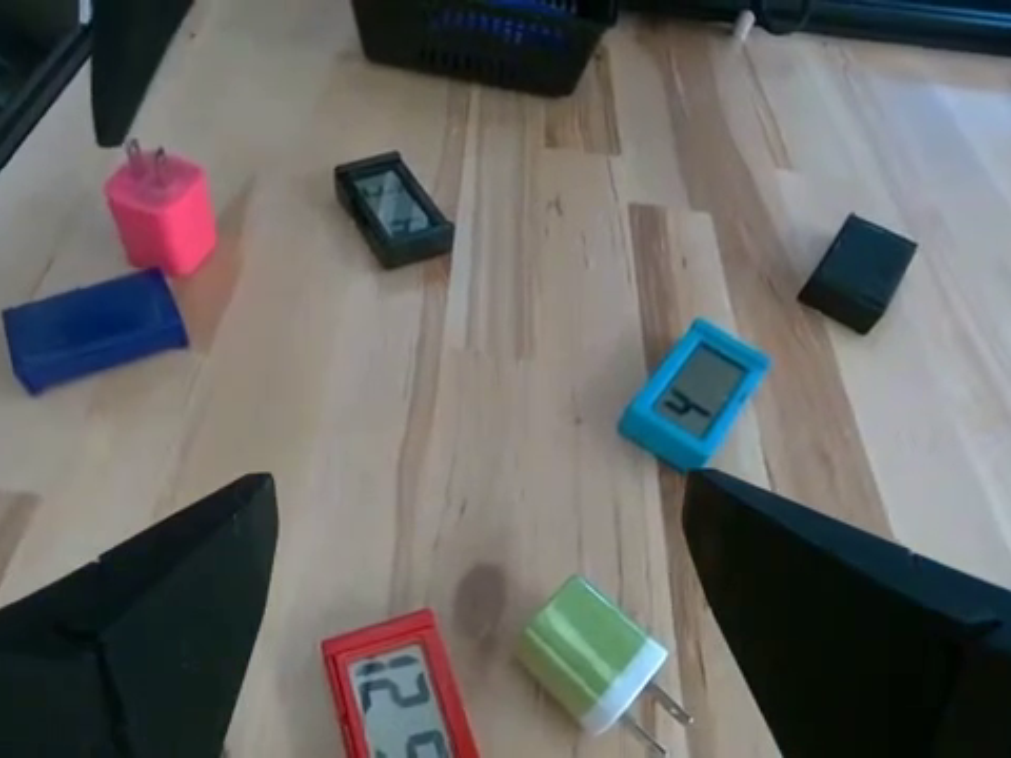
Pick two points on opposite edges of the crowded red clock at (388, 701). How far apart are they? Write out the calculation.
Real span ≈ 3.6 cm
Opposite edges: (338, 717), (456, 681)
Span in the image = sqrt((456 - 338)^2 + (717 - 681)^2) = 123 px
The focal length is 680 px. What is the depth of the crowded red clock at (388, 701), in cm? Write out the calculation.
Distance from the camera = focal length * real span / span in the image = 680 * 3.6 / 123 = 19.9 cm
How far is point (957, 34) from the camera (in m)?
0.491
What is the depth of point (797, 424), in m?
0.282
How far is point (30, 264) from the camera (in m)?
0.304
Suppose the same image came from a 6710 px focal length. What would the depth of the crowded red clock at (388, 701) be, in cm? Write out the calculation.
Distance from the camera = focal length * real span / span in the image = 6710 * 3.6 / 123 = 196.4 cm
